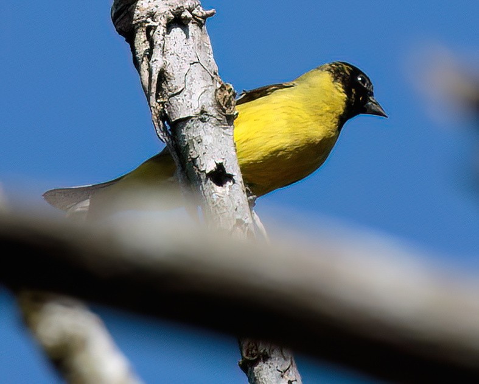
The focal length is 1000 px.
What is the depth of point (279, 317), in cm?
13.4
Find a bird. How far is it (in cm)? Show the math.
Location: (259, 139)
Edges: (67, 215), (371, 91)
Size in pixels = sqrt((371 - 67)^2 + (215 - 91)^2) = 328 px
True size ≈ 10.2 cm
Distance = focal length * true size / size in pixels = 1000 * 10.2 / 328 = 31.1 cm
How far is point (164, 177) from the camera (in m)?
0.305
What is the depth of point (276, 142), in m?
0.303
